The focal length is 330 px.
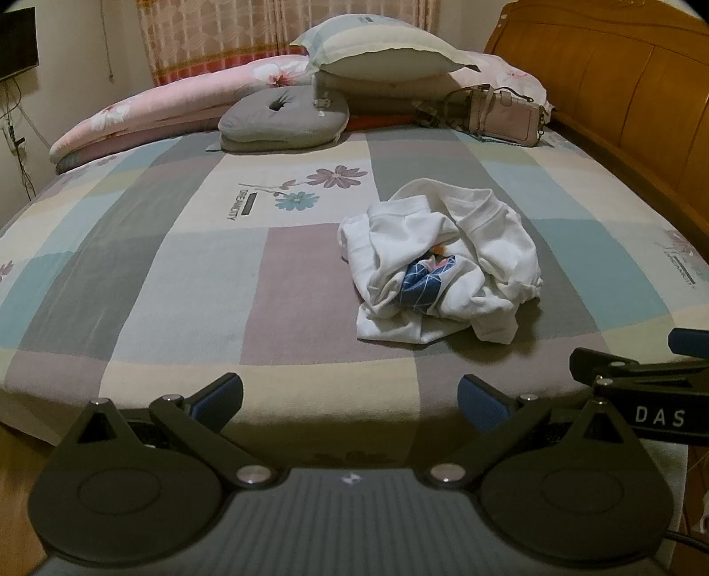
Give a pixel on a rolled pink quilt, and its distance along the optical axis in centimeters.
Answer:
(169,111), 80.8 centimeters

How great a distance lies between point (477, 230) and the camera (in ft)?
0.98

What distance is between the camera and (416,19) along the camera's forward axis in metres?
1.74

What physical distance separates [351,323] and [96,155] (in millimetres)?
1227

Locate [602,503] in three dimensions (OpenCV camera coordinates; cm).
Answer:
(4.7, 3.9, 4.0)

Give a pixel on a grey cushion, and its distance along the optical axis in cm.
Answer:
(284, 118), 66.8 cm

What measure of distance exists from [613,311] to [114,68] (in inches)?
122.63

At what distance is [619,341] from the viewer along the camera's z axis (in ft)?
0.99

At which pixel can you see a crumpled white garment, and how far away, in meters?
(443, 270), 0.293 meters

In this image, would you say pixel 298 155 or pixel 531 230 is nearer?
pixel 531 230

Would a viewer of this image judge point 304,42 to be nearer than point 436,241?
No

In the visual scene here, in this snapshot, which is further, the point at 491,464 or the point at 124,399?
the point at 124,399

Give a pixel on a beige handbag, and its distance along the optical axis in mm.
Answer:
[501,115], 735 mm

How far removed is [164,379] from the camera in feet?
0.95

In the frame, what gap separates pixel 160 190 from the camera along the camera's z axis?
586 millimetres

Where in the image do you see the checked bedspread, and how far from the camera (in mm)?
(200, 284), 381 mm

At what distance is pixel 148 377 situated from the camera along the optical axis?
289 millimetres

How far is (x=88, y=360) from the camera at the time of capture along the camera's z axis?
29.8 cm

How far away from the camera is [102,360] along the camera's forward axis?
0.30 meters

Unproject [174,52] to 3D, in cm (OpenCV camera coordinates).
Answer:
(-137.2, -190.9, 174.7)

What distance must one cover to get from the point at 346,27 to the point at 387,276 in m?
0.78

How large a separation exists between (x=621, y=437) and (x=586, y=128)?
1.16 m
